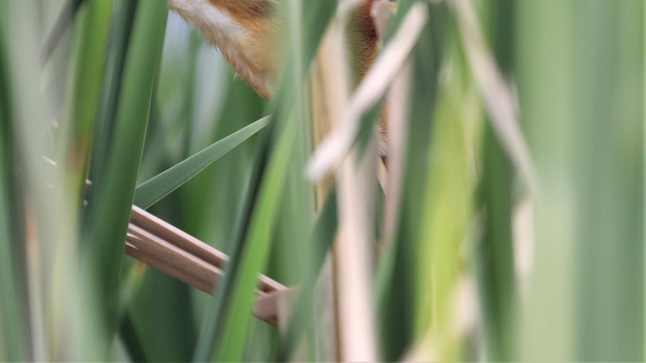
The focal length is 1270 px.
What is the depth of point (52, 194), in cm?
41.2
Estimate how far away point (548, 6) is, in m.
0.361
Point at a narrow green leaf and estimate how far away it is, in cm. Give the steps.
Pixel: (192, 166)
Opposite edges: (134, 203), (269, 117)
Apparent size = sqrt((269 - 134)**2 + (203 - 117)**2) = 160 px
Real size ~ 6.6 cm
Distance = focal length * real size / apparent size = 1270 * 6.6 / 160 = 52.4 cm
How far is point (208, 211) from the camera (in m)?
0.701
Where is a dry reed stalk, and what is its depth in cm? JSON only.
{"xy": [462, 1], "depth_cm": 39.4}
